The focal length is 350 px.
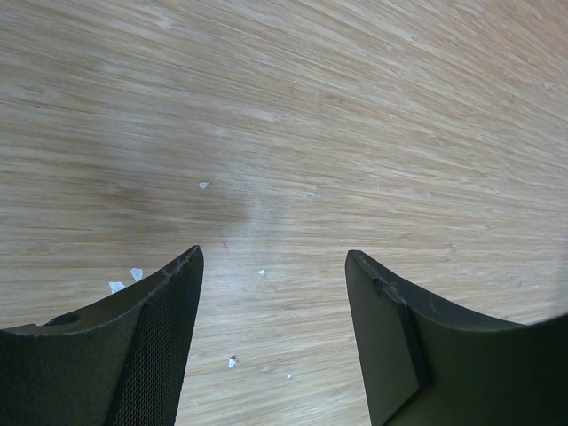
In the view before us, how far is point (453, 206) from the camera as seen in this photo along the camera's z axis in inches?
10.84

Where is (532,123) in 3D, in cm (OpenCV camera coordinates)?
(22.4, -8.3, 31.2)

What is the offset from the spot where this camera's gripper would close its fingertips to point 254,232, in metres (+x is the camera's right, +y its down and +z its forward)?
(-0.013, -0.009, 0.039)

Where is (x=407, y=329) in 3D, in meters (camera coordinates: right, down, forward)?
(0.028, 0.027, 0.080)

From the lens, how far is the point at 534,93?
0.304 m

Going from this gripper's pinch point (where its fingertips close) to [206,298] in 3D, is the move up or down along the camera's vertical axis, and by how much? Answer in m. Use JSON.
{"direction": "down", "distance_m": 0.025}

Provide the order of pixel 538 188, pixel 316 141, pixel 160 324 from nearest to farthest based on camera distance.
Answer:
pixel 160 324, pixel 316 141, pixel 538 188

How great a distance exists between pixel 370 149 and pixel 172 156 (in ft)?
0.401

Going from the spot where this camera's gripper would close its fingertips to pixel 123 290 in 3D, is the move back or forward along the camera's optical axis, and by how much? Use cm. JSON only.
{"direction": "back", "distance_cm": 5.2}

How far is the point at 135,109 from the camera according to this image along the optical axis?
14.7 cm

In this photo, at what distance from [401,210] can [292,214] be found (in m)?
0.090

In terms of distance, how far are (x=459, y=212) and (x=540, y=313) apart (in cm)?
22.9

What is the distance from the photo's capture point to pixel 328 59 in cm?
19.1

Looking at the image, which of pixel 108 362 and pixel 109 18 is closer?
pixel 108 362

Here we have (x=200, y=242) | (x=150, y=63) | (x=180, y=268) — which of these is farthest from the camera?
(x=200, y=242)

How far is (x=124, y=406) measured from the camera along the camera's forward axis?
0.241 ft

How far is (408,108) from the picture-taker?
23.0 cm

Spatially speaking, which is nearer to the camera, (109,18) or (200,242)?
(109,18)

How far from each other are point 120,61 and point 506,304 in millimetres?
394

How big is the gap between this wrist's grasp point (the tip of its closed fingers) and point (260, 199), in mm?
46

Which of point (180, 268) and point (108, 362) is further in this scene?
point (180, 268)

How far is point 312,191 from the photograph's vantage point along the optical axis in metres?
0.203

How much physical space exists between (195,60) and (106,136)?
5.2cm

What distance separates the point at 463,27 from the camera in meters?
0.242

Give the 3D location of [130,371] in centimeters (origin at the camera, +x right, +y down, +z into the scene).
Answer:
(-3.4, 3.4, 7.5)

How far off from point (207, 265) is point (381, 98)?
0.475 feet

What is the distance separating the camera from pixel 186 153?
16.2 cm
